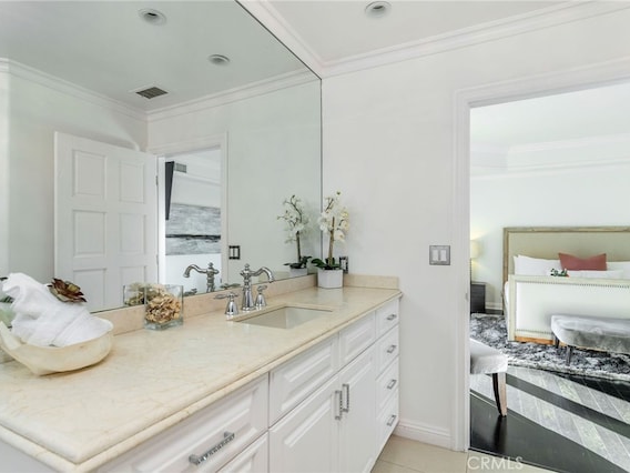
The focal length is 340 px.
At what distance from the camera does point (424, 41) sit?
210 cm

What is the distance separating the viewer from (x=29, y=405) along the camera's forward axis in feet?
2.22

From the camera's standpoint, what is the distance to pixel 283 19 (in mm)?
1940

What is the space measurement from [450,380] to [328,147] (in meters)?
1.70

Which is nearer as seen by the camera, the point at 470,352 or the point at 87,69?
the point at 87,69

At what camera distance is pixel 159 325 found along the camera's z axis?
1242mm

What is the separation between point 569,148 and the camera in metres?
4.86

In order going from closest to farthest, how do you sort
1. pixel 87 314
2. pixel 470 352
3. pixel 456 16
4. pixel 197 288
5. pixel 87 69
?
pixel 87 314, pixel 87 69, pixel 197 288, pixel 456 16, pixel 470 352

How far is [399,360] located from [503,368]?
72cm

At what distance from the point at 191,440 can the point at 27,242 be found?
0.77 metres

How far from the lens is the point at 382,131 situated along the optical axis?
2.26 m

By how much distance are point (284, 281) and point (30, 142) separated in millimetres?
1432

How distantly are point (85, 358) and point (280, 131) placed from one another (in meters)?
1.78

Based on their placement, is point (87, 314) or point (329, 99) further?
point (329, 99)

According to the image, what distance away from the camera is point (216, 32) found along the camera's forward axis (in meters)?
1.74

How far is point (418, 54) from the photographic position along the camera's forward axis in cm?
214

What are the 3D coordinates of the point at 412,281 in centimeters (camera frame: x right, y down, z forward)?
(61, 28, 217)

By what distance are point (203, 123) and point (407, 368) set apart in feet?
6.07

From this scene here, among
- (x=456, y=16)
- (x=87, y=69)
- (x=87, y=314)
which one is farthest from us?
(x=456, y=16)

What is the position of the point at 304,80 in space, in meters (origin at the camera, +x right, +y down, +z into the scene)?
(-0.07, -1.07, 2.35)

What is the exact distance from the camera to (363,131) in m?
2.32

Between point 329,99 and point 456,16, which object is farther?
point 329,99

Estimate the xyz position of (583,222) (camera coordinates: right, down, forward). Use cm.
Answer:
(388, -20, 498)
